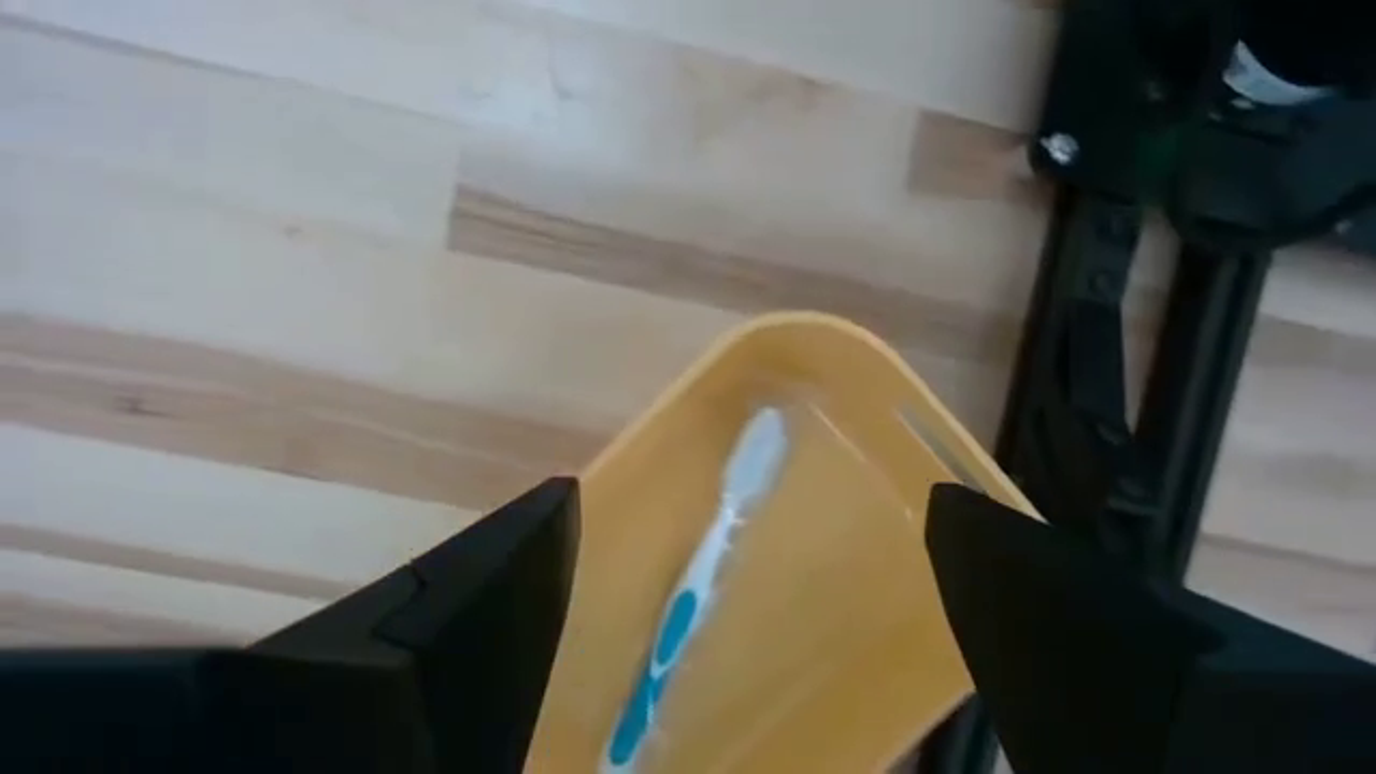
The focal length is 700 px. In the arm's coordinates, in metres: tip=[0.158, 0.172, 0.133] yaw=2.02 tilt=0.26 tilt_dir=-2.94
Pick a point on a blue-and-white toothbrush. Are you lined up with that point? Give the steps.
Blue-and-white toothbrush: at (693, 598)
Where the gripper would land: (690, 399)
Offset right in the picture ≈ 0.002 m
Offset up in the picture ≈ -0.077 m
Picture right, in the arm's axes = (cos(yaw), sin(yaw)) = (cos(2.02), sin(2.02)) = (-0.434, 0.901)
Picture up, in the arm's axes = (-sin(yaw), cos(yaw)) = (-0.901, -0.434)
Move = offset right × picture right + offset up × picture up = 0.002 × (-0.434, 0.901) + (-0.077) × (-0.901, -0.434) = (0.069, 0.035) m
New position = tip + move = (0.158, 0.172) + (0.069, 0.035) = (0.227, 0.207) m
Length of the move = √(0.069² + 0.035²) = 0.077 m
Lined up (within 0.02 m)? 0.077 ≥ 0.02, so no
